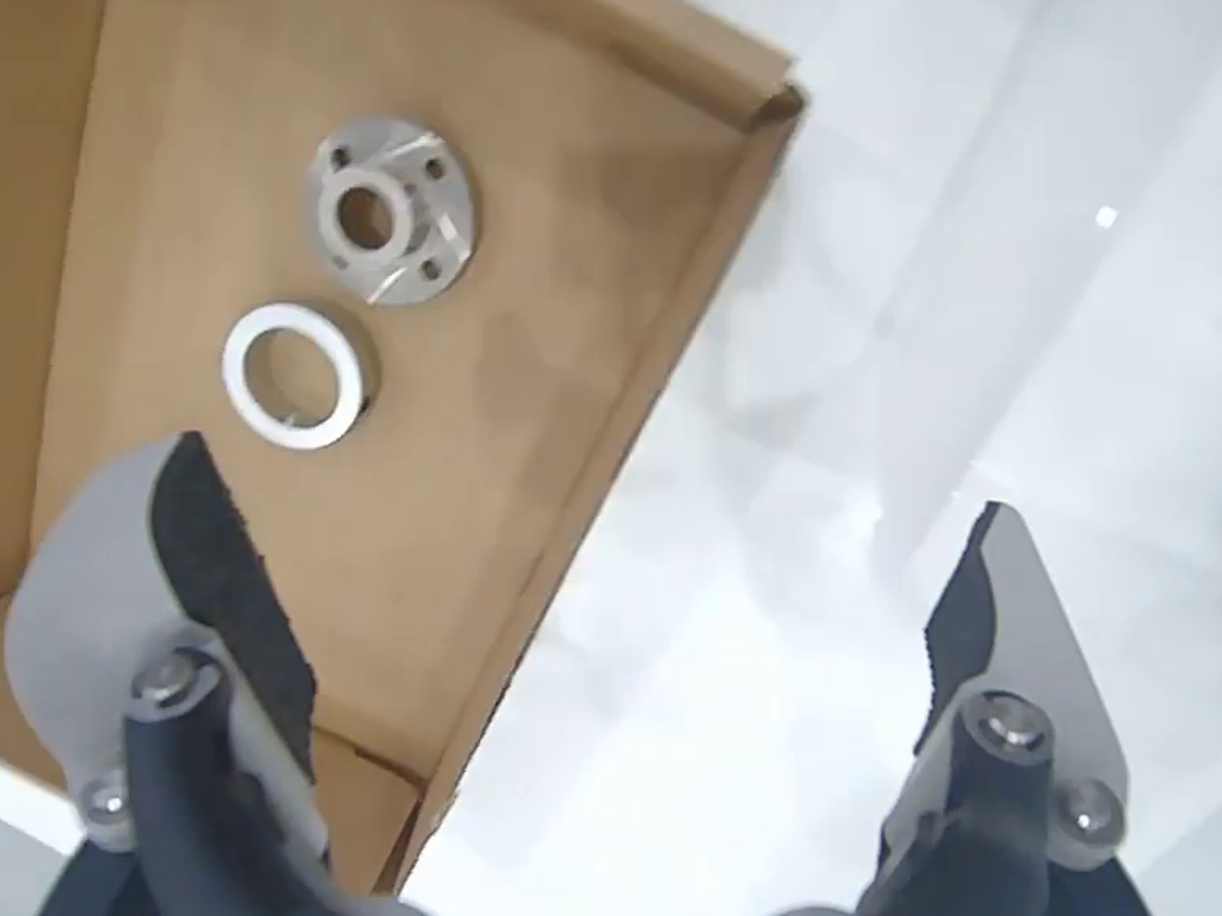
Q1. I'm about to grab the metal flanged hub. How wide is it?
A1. 4.7 cm

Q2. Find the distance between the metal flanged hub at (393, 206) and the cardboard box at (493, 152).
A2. 3.5 cm

